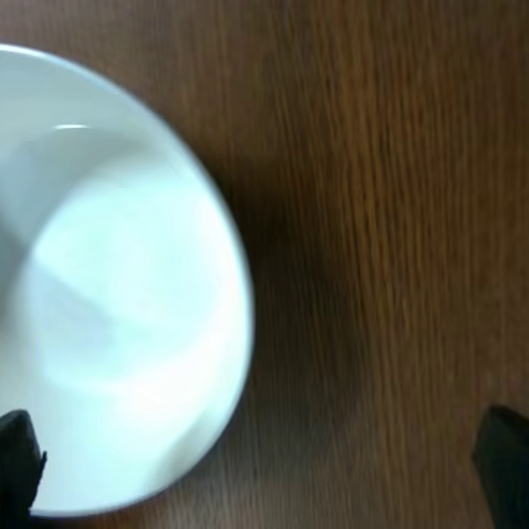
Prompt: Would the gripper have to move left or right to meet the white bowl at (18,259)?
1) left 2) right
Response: 1

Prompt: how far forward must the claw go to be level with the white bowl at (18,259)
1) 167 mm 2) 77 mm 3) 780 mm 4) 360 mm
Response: 2

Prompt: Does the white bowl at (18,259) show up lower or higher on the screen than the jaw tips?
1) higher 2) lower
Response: 1

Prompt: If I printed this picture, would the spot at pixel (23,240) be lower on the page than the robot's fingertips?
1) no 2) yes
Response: 1

